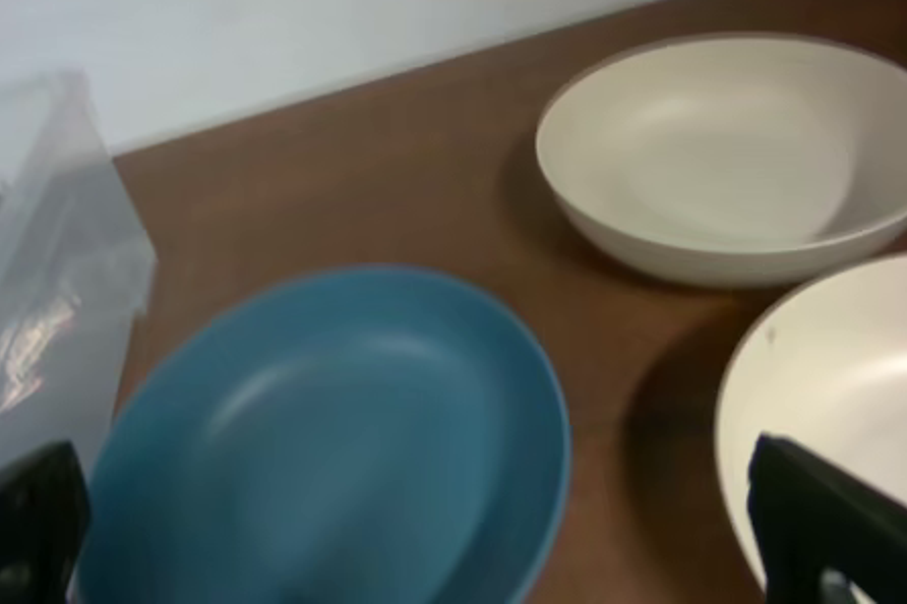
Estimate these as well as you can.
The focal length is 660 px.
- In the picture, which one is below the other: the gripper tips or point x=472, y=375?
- The gripper tips.
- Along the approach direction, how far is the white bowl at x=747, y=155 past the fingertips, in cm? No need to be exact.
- 31 cm.
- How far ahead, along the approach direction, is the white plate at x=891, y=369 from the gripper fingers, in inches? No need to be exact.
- 6 in.
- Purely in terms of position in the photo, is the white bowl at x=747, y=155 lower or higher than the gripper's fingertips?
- Higher.
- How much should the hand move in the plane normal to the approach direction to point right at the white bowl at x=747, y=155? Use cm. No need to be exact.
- 21 cm to the right, then 5 cm down.
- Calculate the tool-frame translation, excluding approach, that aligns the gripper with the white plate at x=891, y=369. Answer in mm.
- 204 mm to the right, then 93 mm down.
